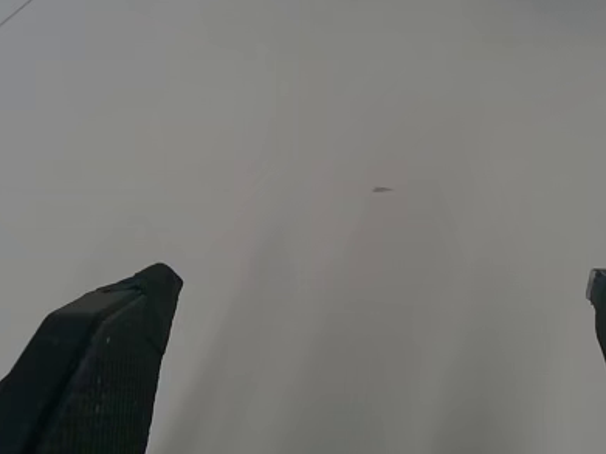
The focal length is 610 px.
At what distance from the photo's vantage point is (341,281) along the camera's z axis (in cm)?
20.3

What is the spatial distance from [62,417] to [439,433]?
0.127 metres

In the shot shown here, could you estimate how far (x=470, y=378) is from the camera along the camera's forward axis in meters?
0.175

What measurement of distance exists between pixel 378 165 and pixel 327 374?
8.9 cm

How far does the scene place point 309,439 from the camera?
170 mm

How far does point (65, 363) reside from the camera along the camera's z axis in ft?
0.225

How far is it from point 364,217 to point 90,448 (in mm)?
160

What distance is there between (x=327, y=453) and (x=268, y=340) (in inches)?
1.57

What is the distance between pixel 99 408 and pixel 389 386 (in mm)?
119

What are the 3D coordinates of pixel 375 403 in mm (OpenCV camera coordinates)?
(21, 51, 175)

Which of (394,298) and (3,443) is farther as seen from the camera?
(394,298)

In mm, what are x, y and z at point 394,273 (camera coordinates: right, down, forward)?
(31, 16, 202)

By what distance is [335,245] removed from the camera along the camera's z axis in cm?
21.3

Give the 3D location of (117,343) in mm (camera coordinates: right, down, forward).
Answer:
(-23, 15, 78)

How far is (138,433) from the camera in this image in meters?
0.083

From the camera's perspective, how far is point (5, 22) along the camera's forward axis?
1.063 ft

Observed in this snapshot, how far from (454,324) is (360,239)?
0.046 metres

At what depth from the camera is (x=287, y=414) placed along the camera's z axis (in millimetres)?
175

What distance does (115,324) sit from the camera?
0.078 metres
